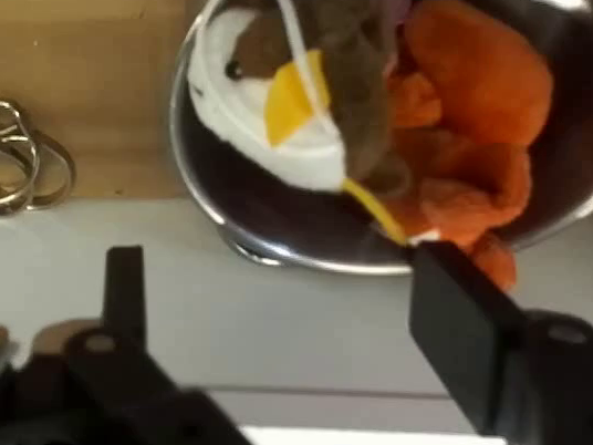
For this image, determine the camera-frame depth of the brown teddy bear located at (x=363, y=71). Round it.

around 17 cm

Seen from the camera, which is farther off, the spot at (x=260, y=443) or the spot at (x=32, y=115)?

the spot at (x=32, y=115)

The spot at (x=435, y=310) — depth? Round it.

around 17 cm

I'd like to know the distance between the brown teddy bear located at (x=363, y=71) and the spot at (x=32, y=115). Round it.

around 13 cm

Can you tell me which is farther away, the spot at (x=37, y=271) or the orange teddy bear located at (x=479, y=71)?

the spot at (x=37, y=271)

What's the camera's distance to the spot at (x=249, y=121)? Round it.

around 18 cm

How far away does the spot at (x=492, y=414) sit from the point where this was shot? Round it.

around 15 cm

